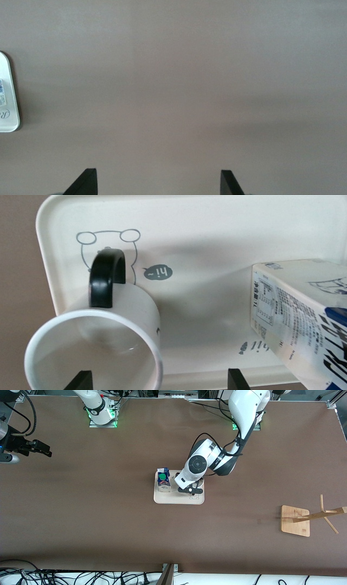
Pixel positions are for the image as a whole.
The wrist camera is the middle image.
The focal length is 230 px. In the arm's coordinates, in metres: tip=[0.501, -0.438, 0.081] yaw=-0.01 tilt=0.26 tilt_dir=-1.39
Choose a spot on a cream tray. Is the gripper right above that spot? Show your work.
Cream tray: at (221, 220)
Spot straight below the gripper: (161, 373)
Offset right in the picture ≈ 0.061 m
Offset up in the picture ≈ 0.100 m
Picture right, in the arm's axes = (cos(yaw), sin(yaw)) = (cos(-0.01), sin(-0.01)) = (1.000, -0.010)
Picture up, in the arm's axes = (-sin(yaw), cos(yaw)) = (0.010, 1.000)
Move = offset right * picture right + offset up * picture up = 0.061 * (1.000, -0.010) + 0.100 * (0.010, 1.000) = (0.062, 0.099) m
Goal = tip + move = (0.501, -0.438) + (0.062, 0.099) = (0.563, -0.339) m
Distance to move = sqrt(0.062^2 + 0.099^2) = 0.117 m
Lined up (within 0.02 m)? 0.117 >= 0.02, so no
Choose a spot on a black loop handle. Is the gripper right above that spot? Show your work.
Black loop handle: at (107, 277)
Spot straight below the gripper: (161, 373)
Offset right in the picture ≈ -0.033 m
Offset up in the picture ≈ 0.069 m
Picture right, in the arm's axes = (cos(yaw), sin(yaw)) = (cos(-0.01), sin(-0.01)) = (1.000, -0.010)
Picture up, in the arm's axes = (-sin(yaw), cos(yaw)) = (0.010, 1.000)
Move = offset right * picture right + offset up * picture up = -0.033 * (1.000, -0.010) + 0.069 * (0.010, 1.000) = (-0.032, 0.069) m
Goal = tip + move = (0.501, -0.438) + (-0.032, 0.069) = (0.469, -0.369) m
Distance to move = sqrt((-0.032)^2 + 0.069^2) = 0.076 m
Lined up (within 0.02 m)? 0.076 >= 0.02, so no
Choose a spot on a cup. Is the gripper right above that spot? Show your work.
Cup: at (98, 367)
Spot straight below the gripper: (161, 373)
Offset right in the picture ≈ -0.063 m
Offset up in the picture ≈ -0.032 m, ignoring height (the point only appears above the landing spot because of the viewpoint)
Picture right, in the arm's axes = (cos(yaw), sin(yaw)) = (cos(-0.01), sin(-0.01)) = (1.000, -0.010)
Picture up, in the arm's axes = (-sin(yaw), cos(yaw)) = (0.010, 1.000)
Move = offset right * picture right + offset up * picture up = -0.063 * (1.000, -0.010) + (-0.032) * (0.010, 1.000) = (-0.063, -0.031) m
Goal = tip + move = (0.501, -0.438) + (-0.063, -0.031) = (0.438, -0.469) m
Distance to move = sqrt((-0.063)^2 + (-0.031)^2) = 0.070 m
Lined up (within 0.02 m)? 0.070 >= 0.02, so no
